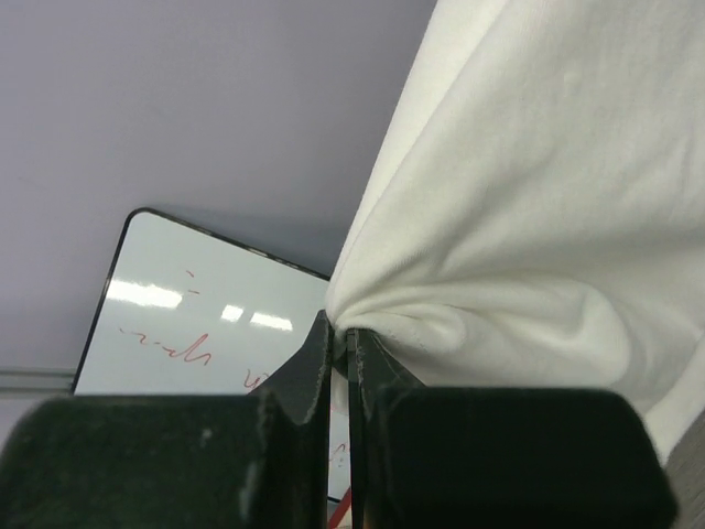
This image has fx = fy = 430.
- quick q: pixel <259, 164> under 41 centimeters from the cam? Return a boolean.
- false
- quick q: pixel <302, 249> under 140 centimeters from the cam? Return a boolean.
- true
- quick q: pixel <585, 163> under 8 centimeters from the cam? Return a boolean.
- false
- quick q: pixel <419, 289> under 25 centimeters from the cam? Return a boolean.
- true
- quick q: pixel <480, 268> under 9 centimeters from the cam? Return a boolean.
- false
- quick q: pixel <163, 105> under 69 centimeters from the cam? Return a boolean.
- true
